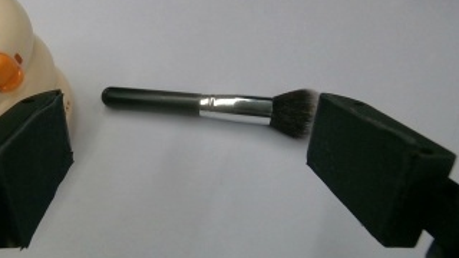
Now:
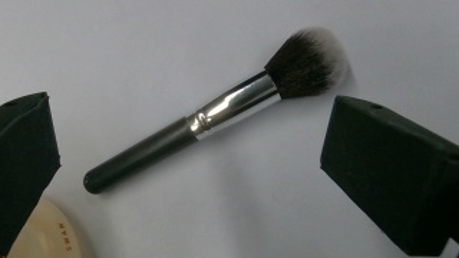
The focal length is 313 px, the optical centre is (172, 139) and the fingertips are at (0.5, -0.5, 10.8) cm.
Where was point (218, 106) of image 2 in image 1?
[227, 100]
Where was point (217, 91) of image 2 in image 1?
[230, 90]
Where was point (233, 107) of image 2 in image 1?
[236, 108]
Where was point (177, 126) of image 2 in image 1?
[191, 95]
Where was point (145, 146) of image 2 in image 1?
[161, 94]
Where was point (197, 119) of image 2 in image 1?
[208, 99]
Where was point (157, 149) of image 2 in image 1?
[168, 101]
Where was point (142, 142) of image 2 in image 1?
[161, 91]
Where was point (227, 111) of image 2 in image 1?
[231, 107]
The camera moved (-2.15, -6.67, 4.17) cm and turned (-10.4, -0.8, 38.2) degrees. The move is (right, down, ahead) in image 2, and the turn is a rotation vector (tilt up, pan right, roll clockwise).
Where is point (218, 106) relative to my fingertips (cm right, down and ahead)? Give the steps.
Same point in image 1: (227, 100)
Lens distortion: small
With the camera's turn undone = (227, 100) rotated by (10.4, 0.8, -38.2) degrees = (177, 15)
Shift in y = 15 - 106 = -91 px
Pixels from centre = 15 - 139 = -124 px
Depth = (focal length · move down - pixels from centre · move ahead) / shift = (313 · (-6.67) - (-124) · 4.17) / (-91) = (-2087.71 - (-517.08)) / (-91) = -1570.63 / (-91) = 17.3 cm
Right of the camera = (x - centre x) · depth / focal length = (218 - 172) · 17.3 / 313 = 2.5 cm
Down from the camera = (y - centre y) · depth / focal length = (106 - 139) · 17.3 / 313 = -1.8 cm
Offset = (right, down, depth) - fingertips = (2.5, -1.8, 17.3) - (0.5, -0.5, 10.8) = (2.0, -1.3, 6.5) cm
Between the fingers? no
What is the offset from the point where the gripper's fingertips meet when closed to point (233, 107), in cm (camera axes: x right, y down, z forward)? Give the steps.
Same point in image 1: (236, 108)
Lens distortion: small
With the camera's turn undone = (236, 108) rotated by (10.4, 0.8, -38.2) degrees = (190, 16)
Shift in y = 16 - 107 = -91 px
Pixels from centre = 16 - 139 = -123 px
Depth = (focal length · move down - pixels from centre · move ahead) / shift = (313 · (-6.67) - (-123) · 4.17) / (-91) = (-2087.71 - (-512.91)) / (-91) = -1574.8 / (-91) = 17.3 cm
Right of the camera = (x - centre x) · depth / focal length = (233 - 172) · 17.3 / 313 = 3.4 cm
Down from the camera = (y - centre y) · depth / focal length = (107 - 139) · 17.3 / 313 = -1.8 cm
Offset = (right, down, depth) - fingertips = (3.4, -1.8, 17.3) - (0.5, -0.5, 10.8) = (2.9, -1.3, 6.5) cm
Between the fingers? no
